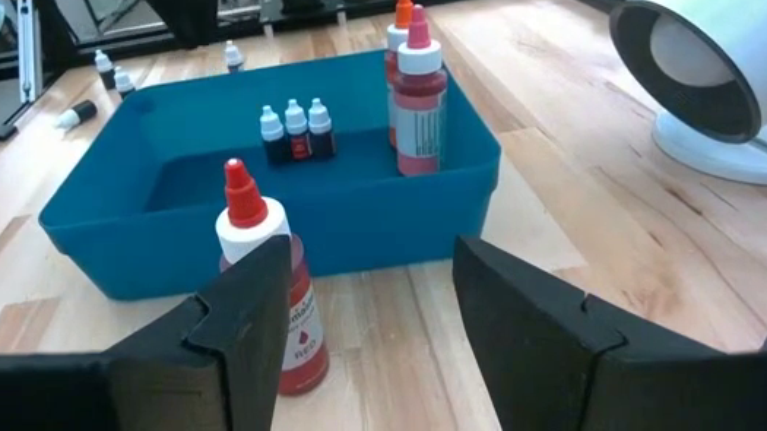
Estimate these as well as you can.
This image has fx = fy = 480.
Q: Which object is farther from the gripper's fingertips in 3D space, the blue bin at pixel x=349, y=190 or the white cap at pixel x=320, y=123?
A: the white cap
Q: Tell me whether the red bottle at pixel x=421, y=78 needs to go down or up in the image to reach the blue bin at pixel x=349, y=190.
A: down
Q: Which sideways direction, as seen in the image, moves the gripper toward the red bottle?
A: right
Q: Will moving the gripper forward by 100mm overshoot the red bottle at the fingertips?
A: no
